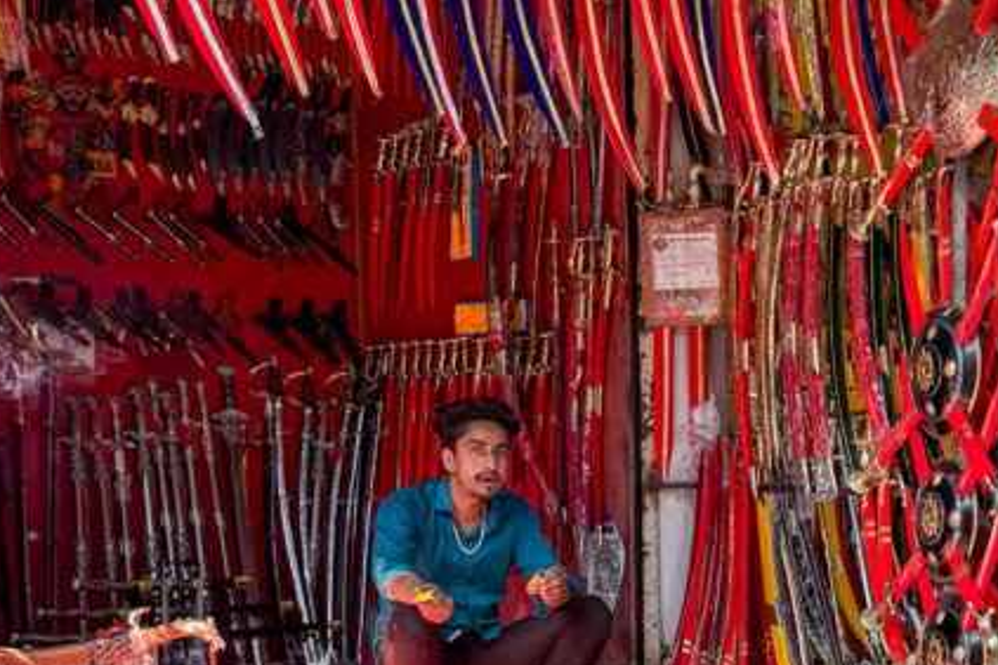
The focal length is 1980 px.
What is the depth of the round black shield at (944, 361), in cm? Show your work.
Opposite edges: (935, 308), (943, 432)
True size ≈ 27.3 cm
Apparent size = √((943 - 935)² + (432 - 308)²) = 124 px
Distance = focal length · true size / apparent size = 1980 · 27.3 / 124 = 435.9 cm
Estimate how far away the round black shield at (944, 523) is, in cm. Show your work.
Opposite edges: (943, 470), (943, 565)
True size ≈ 21.0 cm
Apparent size = 565 - 470 = 95 px
Distance = focal length · true size / apparent size = 1980 · 21.0 / 95 = 437.7 cm
